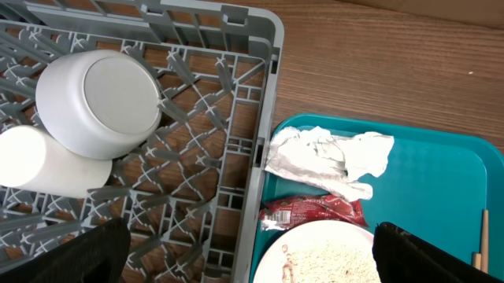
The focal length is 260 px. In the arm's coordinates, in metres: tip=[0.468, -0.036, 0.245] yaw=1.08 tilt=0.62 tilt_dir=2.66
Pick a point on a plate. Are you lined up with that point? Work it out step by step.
Plate: at (320, 231)
Where the gripper would land if lowered vertically: (252, 202)
Error right in the picture ≈ 0.084 m
Error up in the picture ≈ -0.039 m
Picture right, in the arm's axes = (cos(yaw), sin(yaw)) = (cos(1.08), sin(1.08)) = (0.471, 0.882)
Picture up, in the arm's axes = (-sin(yaw), cos(yaw)) = (-0.882, 0.471)
Move = error right · picture right + error up · picture up = 0.084 · (0.471, 0.882) + (-0.039) · (-0.882, 0.471) = (0.074, 0.056) m
Target = tip + move = (0.468, -0.036) + (0.074, 0.056) = (0.542, 0.020) m
Length of the move = √(0.074² + 0.056²) = 0.093 m
Lined up (within 0.02 m)? 0.093 ≥ 0.02, so no
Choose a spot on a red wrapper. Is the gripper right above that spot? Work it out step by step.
Red wrapper: at (294, 211)
Where the gripper would land if lowered vertically: (252, 202)
Error right in the picture ≈ 0.052 m
Error up in the picture ≈ -0.015 m
Picture right, in the arm's axes = (cos(yaw), sin(yaw)) = (cos(1.08), sin(1.08)) = (0.471, 0.882)
Picture up, in the arm's axes = (-sin(yaw), cos(yaw)) = (-0.882, 0.471)
Move = error right · picture right + error up · picture up = 0.052 · (0.471, 0.882) + (-0.015) · (-0.882, 0.471) = (0.038, 0.039) m
Target = tip + move = (0.468, -0.036) + (0.038, 0.039) = (0.506, 0.003) m
Length of the move = √(0.038² + 0.039²) = 0.054 m
Lined up (within 0.02 m)? 0.054 ≥ 0.02, so no
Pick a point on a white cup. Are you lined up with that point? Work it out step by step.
White cup: at (97, 97)
Where the gripper would land if lowered vertically: (252, 202)
Error right in the picture ≈ -0.145 m
Error up in the picture ≈ 0.095 m
Picture right, in the arm's axes = (cos(yaw), sin(yaw)) = (cos(1.08), sin(1.08)) = (0.471, 0.882)
Picture up, in the arm's axes = (-sin(yaw), cos(yaw)) = (-0.882, 0.471)
Move = error right · picture right + error up · picture up = -0.145 · (0.471, 0.882) + 0.095 · (-0.882, 0.471) = (-0.152, -0.083) m
Target = tip + move = (0.468, -0.036) + (-0.152, -0.083) = (0.316, -0.119) m
Length of the move = √((-0.152)² + (-0.083)²) = 0.173 m
Lined up (within 0.02 m)? 0.173 ≥ 0.02, so no
